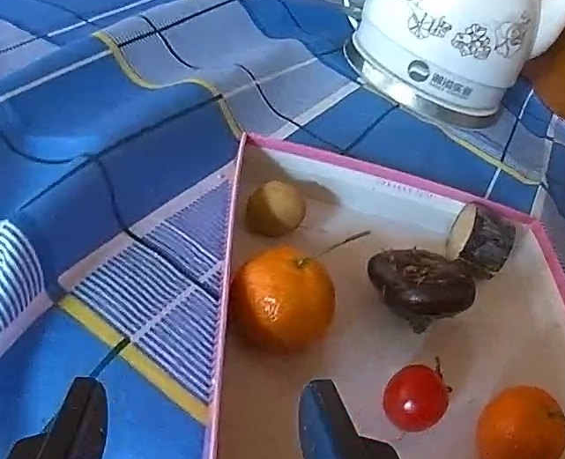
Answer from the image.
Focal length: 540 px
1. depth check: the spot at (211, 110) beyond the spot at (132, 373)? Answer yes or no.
Yes
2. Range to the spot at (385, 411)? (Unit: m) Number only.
0.198
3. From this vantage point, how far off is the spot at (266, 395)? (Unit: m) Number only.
0.195
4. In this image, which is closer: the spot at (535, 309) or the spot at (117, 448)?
spot at (117, 448)
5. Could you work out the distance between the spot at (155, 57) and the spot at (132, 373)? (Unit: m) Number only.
0.238
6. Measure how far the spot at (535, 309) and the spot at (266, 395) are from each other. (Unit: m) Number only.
0.175
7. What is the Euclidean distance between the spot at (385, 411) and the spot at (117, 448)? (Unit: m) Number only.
0.101
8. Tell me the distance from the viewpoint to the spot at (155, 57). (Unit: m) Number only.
0.350
